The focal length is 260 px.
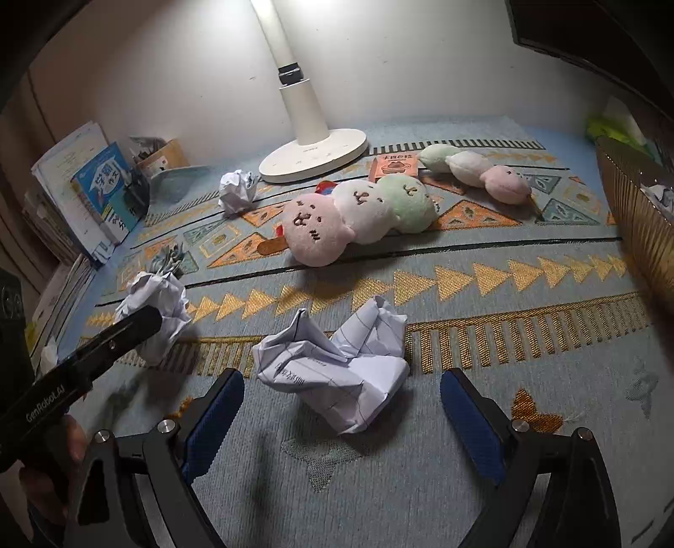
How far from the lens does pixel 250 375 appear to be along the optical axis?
144 mm

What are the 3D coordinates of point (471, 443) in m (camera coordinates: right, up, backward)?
(0.048, -0.053, -0.076)

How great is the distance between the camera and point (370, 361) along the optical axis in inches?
4.37

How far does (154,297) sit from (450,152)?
260 millimetres

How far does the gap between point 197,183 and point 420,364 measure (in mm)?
480

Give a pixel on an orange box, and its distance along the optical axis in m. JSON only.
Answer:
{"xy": [394, 166], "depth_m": 0.215}

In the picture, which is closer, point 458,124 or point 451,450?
point 451,450

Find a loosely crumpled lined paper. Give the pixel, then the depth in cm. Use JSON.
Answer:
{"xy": [337, 375], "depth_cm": 10.1}

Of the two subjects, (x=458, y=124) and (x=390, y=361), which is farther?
(x=458, y=124)

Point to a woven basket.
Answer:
(632, 219)

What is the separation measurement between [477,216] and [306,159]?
216mm

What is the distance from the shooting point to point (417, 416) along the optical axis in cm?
10.8

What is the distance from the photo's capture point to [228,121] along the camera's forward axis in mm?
349

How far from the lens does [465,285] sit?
144 mm

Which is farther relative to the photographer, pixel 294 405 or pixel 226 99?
pixel 226 99

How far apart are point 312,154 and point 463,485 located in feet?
1.16

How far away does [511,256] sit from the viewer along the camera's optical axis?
147 mm

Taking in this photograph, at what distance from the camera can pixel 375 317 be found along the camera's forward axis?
11.8 cm

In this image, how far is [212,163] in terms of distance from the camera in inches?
16.25

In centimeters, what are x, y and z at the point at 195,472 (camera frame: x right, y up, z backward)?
(-4.5, -5.4, -5.8)
